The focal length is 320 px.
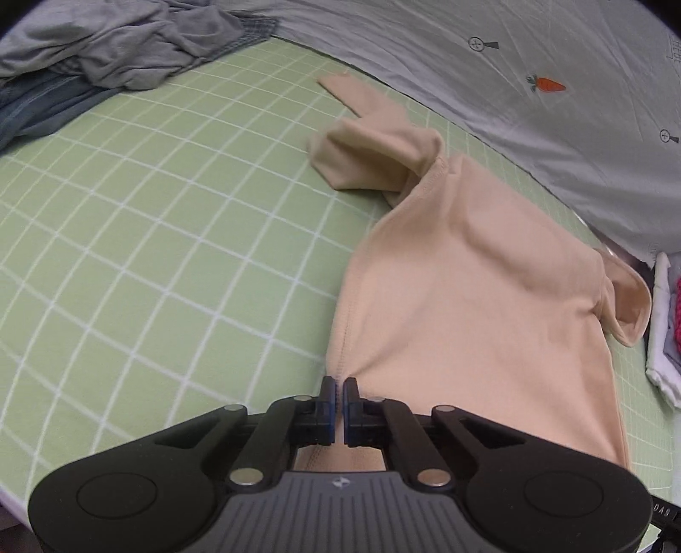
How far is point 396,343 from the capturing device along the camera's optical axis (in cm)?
19.8

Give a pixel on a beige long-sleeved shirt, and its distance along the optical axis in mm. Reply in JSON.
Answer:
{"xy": [468, 298], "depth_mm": 237}

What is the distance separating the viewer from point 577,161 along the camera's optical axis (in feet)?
1.47

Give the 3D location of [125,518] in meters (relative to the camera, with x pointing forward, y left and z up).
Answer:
(0.039, 0.040, -0.039)

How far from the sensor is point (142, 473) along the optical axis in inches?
2.10

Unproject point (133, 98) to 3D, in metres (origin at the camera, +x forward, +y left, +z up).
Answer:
(0.242, 0.235, 0.239)

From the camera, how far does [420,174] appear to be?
241 millimetres

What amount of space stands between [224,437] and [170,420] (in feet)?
0.36

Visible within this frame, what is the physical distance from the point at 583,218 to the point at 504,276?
20.08 inches

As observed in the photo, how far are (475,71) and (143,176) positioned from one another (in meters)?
0.53

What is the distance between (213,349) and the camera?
0.18 metres

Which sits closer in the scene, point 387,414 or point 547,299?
point 387,414

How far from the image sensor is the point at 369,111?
1.205 ft

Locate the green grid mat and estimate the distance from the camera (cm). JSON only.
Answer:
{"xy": [170, 234], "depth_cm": 20.1}

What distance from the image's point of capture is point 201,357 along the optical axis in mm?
178

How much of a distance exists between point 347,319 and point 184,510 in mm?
139

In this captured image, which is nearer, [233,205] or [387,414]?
[387,414]

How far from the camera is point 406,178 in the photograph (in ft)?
0.86

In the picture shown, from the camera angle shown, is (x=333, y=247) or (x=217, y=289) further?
(x=333, y=247)
